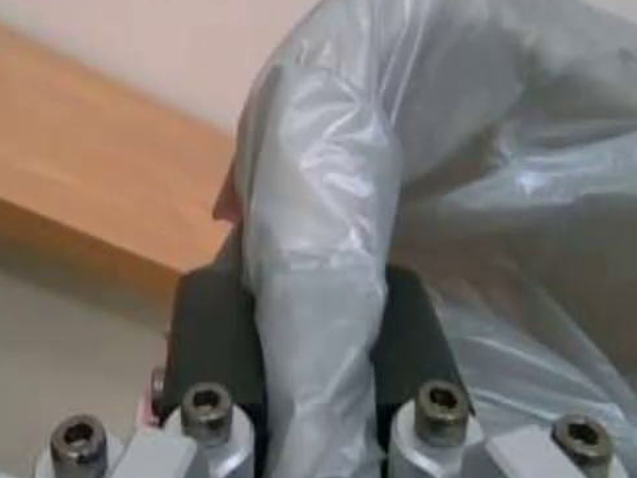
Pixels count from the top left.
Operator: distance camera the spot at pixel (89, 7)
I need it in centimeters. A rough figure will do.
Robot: Depth: 55 centimeters.
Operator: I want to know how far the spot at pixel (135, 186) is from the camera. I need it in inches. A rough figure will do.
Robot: I'd estimate 12 inches.
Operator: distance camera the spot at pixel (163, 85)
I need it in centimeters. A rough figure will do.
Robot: Its depth is about 58 centimeters.
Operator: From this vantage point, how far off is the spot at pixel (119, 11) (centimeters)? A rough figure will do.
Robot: Roughly 56 centimeters.
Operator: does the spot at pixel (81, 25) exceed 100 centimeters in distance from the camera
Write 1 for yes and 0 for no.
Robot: 0
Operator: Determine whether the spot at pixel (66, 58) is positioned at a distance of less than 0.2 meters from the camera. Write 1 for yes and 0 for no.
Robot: 0
